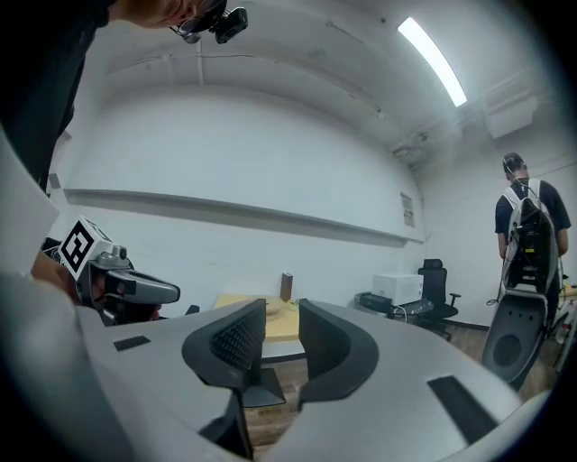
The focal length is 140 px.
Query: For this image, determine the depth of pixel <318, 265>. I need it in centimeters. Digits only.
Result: 133
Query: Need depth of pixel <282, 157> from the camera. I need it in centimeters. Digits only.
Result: 120
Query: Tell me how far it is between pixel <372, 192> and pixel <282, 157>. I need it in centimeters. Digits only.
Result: 120
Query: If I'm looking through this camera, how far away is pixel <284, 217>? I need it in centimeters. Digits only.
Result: 128
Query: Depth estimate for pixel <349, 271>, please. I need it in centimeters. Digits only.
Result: 144
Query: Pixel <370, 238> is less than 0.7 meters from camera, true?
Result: nope
